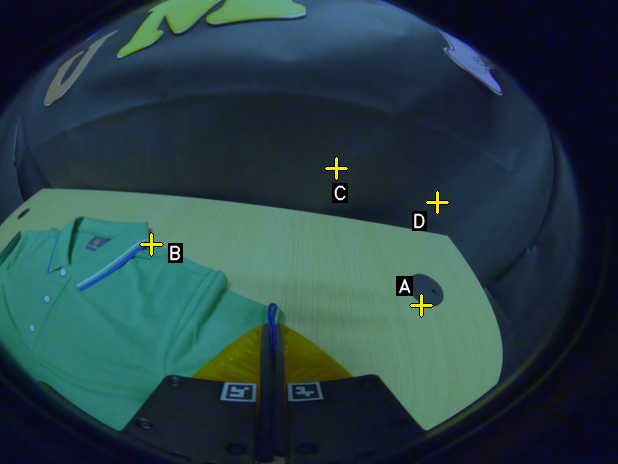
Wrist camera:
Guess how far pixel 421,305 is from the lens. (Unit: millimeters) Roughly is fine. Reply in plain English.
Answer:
It's about 191mm away.
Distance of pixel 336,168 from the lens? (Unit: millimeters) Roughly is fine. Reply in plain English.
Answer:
Roughly 279mm.
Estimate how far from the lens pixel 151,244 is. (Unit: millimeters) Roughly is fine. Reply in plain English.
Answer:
Its depth is about 187mm.
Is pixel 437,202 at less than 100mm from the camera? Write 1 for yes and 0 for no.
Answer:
0
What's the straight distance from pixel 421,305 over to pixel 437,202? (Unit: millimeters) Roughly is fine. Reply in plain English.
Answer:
~214mm
